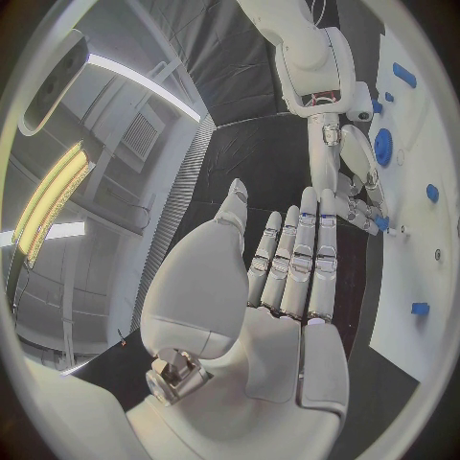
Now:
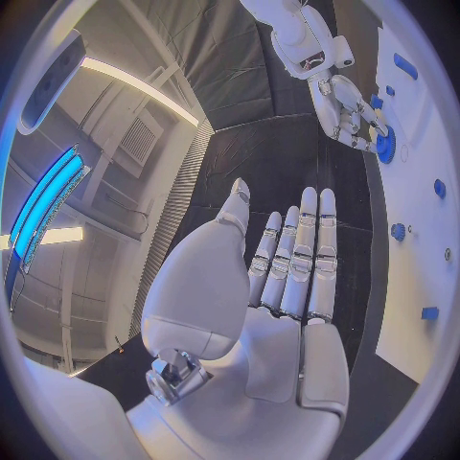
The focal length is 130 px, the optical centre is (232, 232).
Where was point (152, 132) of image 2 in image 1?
[154, 127]
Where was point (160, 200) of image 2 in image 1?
[162, 195]
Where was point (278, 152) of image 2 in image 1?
[279, 150]
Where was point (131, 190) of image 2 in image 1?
[133, 185]
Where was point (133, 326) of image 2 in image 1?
[135, 320]
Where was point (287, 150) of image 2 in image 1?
[288, 149]
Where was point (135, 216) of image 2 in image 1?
[137, 210]
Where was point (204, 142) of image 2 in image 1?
[206, 137]
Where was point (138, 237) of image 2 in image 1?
[140, 231]
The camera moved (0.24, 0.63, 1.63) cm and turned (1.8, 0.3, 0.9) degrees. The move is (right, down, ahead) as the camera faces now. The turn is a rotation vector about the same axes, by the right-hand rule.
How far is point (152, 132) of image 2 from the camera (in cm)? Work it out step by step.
In image 1: (154, 127)
Lens distortion: too large to triangulate
Depth ≈ 165.3 cm
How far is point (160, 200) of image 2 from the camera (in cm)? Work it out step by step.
In image 1: (162, 195)
Lens distortion: too large to triangulate
Depth ≈ 145.5 cm
